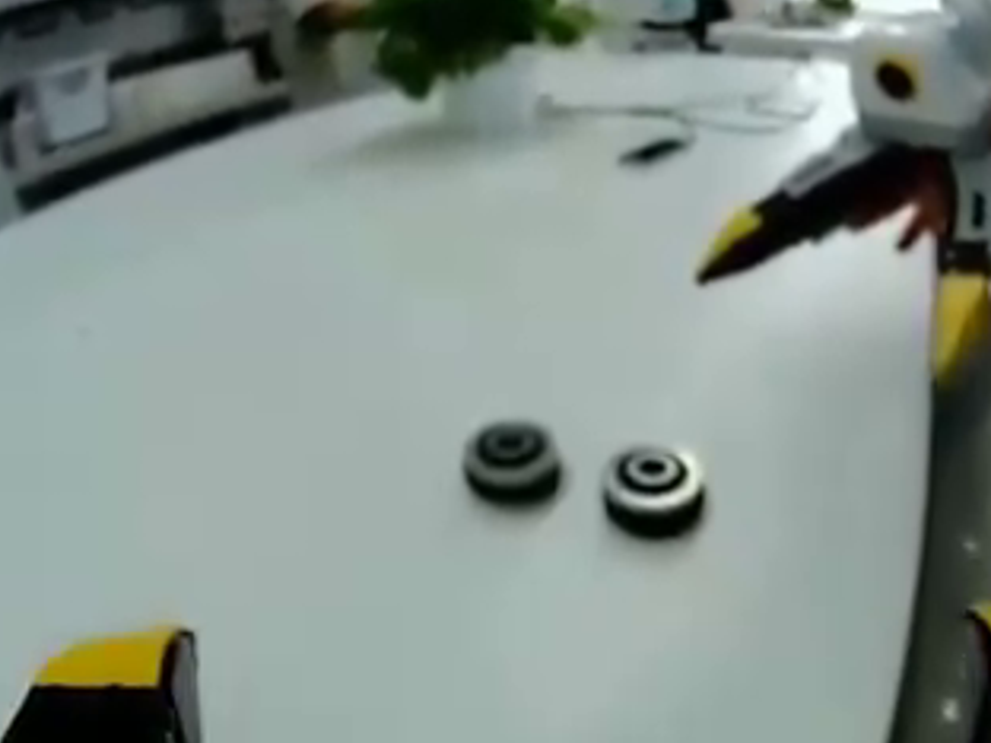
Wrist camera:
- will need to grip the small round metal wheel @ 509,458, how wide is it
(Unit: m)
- 0.041 m
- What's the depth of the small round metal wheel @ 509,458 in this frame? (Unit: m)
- 0.282 m
